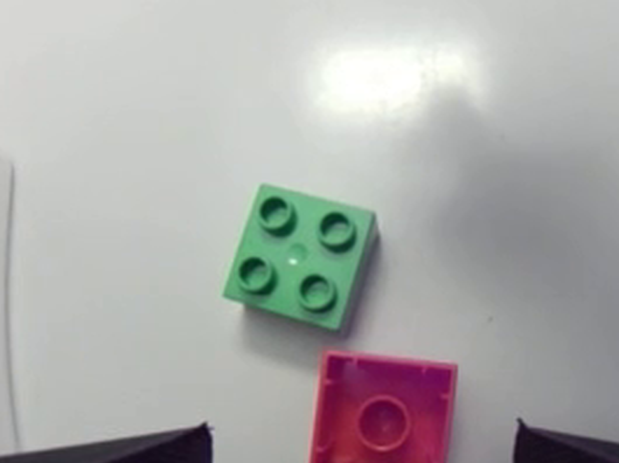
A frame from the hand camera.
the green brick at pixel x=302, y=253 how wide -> Around 1.3 inches
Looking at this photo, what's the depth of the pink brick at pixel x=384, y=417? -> Around 4.9 inches
